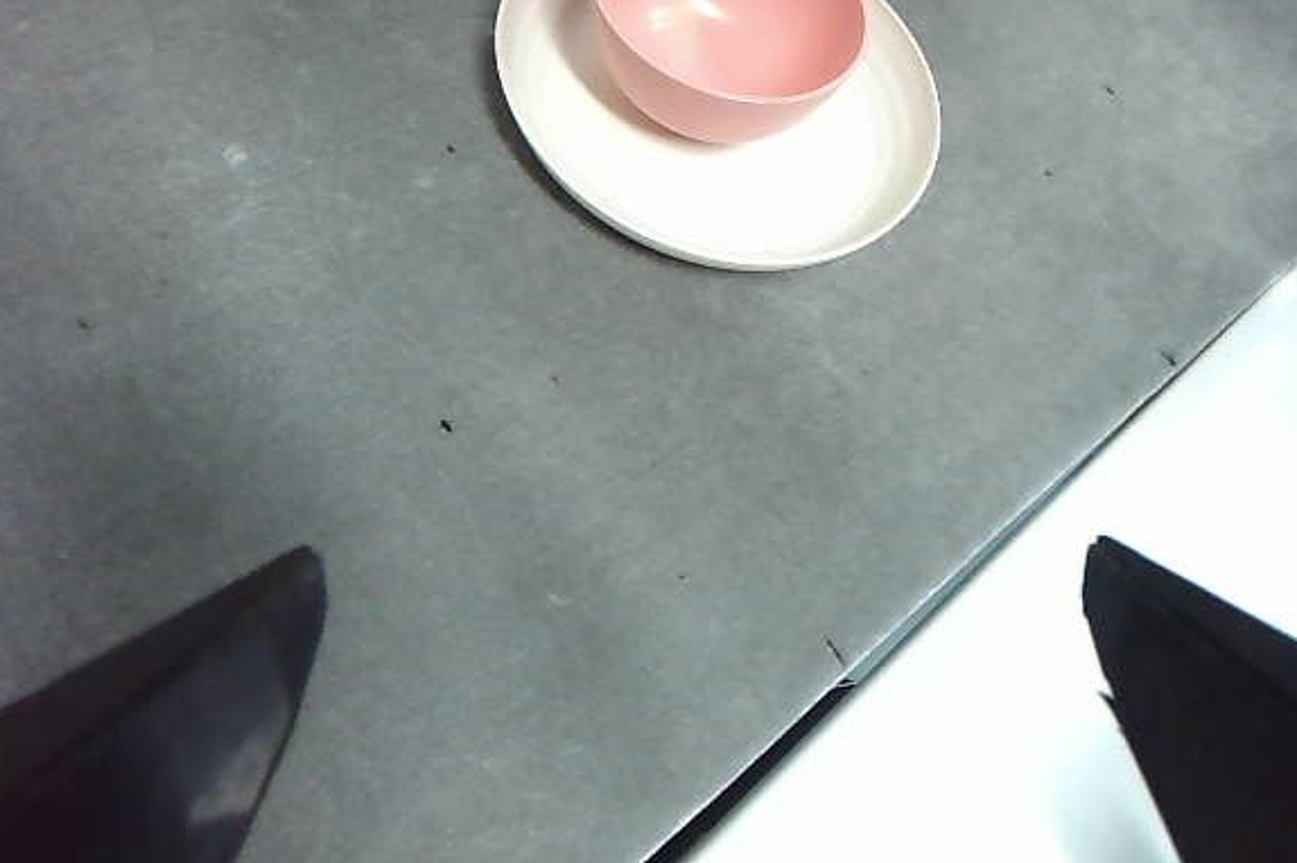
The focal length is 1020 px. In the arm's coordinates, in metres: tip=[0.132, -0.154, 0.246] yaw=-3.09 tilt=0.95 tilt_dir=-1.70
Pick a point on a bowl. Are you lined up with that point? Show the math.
Bowl: at (724, 12)
Where the gripper would land if lowered vertically: (535, 825)
Offset right in the picture ~ 0.057 m
Offset up in the picture ~ 0.345 m
Picture right, in the arm's axes = (cos(yaw), sin(yaw)) = (cos(-3.09), sin(-3.09)) = (-0.999, -0.052)
Picture up, in the arm's axes = (-sin(yaw), cos(yaw)) = (0.052, -0.999)
Move = offset right * picture right + offset up * picture up = 0.057 * (-0.999, -0.052) + 0.345 * (0.052, -0.999) = (-0.039, -0.348) m
Target = tip + move = (0.132, -0.154) + (-0.039, -0.348) = (0.093, -0.502) m
Length of the move = sqrt((-0.039)**2 + (-0.348)**2) = 0.350 m
Lined up (within 0.02 m)? 0.350 >= 0.02, so no
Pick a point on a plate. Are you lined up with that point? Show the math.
Plate: at (839, 175)
Where the gripper would land if lowered vertically: (535, 825)
Offset right in the picture ~ 0.112 m
Offset up in the picture ~ 0.265 m
Picture right, in the arm's axes = (cos(yaw), sin(yaw)) = (cos(-3.09), sin(-3.09)) = (-0.999, -0.052)
Picture up, in the arm's axes = (-sin(yaw), cos(yaw)) = (0.052, -0.999)
Move = offset right * picture right + offset up * picture up = 0.112 * (-0.999, -0.052) + 0.265 * (0.052, -0.999) = (-0.098, -0.271) m
Target = tip + move = (0.132, -0.154) + (-0.098, -0.271) = (0.034, -0.425) m
Length of the move = sqrt((-0.098)**2 + (-0.271)**2) = 0.288 m
Lined up (within 0.02 m)? 0.288 >= 0.02, so no
